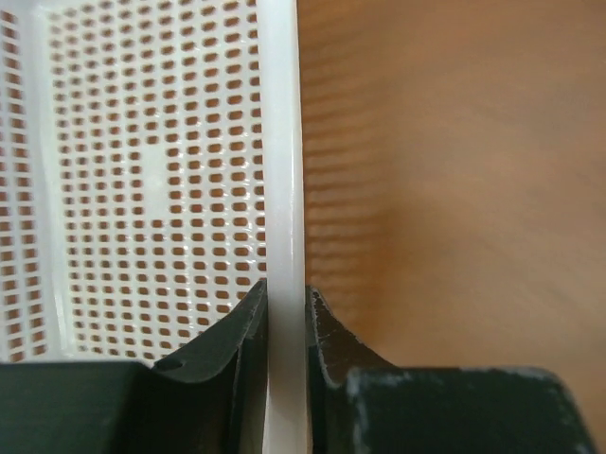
Would you say the surface at <568, 218> or the surface at <276, 260> is farther from the camera?

the surface at <568, 218>

How much is the distance from the surface at <568, 218> to the surface at <516, 182>? Write numbers in words.

three centimetres

I'm wondering how far the surface at <276, 260> is from the surface at <109, 151>. Write numbers in words.

sixteen centimetres

Checking: how far is the surface at <109, 151> from my camera right now? Write numbers in words.

twenty-two centimetres

